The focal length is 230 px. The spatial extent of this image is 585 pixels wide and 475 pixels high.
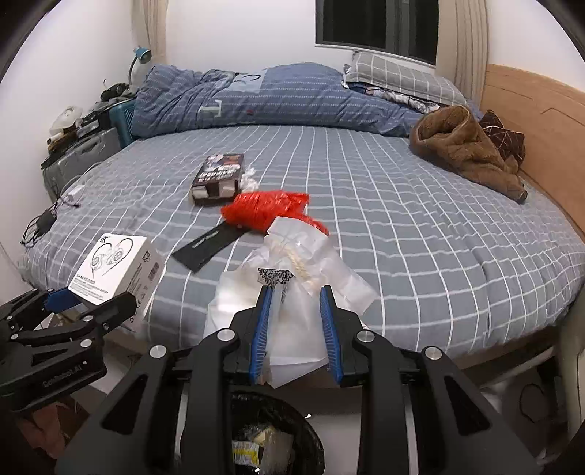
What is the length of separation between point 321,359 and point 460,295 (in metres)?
0.259

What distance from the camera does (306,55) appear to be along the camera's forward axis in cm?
100.0

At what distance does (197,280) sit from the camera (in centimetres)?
26.2

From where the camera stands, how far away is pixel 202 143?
75.5cm

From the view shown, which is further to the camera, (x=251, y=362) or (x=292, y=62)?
(x=292, y=62)

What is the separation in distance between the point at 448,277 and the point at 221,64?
1.510 m

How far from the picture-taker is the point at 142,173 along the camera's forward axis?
0.549 metres

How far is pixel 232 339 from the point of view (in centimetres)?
7.1

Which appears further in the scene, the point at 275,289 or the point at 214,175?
the point at 214,175

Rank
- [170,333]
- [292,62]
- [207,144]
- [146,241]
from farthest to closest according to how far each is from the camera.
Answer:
[292,62] > [207,144] > [170,333] > [146,241]

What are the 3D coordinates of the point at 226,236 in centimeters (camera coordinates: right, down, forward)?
(-10.7, -0.2, 32.8)

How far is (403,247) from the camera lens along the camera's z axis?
1.046ft

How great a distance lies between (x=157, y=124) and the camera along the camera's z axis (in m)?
0.866

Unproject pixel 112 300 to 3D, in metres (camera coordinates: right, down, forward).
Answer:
(-0.120, 0.040, 0.105)

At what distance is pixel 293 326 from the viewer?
0.100 metres

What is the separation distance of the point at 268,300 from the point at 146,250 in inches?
4.71

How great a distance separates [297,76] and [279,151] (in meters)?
0.516

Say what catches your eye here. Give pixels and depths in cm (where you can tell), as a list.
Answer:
- dark box (219,177): 38.4 cm
- brown garment (464,149): 53.4 cm
- crumpled clear wrap (248,179)
- red plastic bag (263,208): 31.0 cm
- clear plastic bag (292,322)
- black trash bin (270,439)
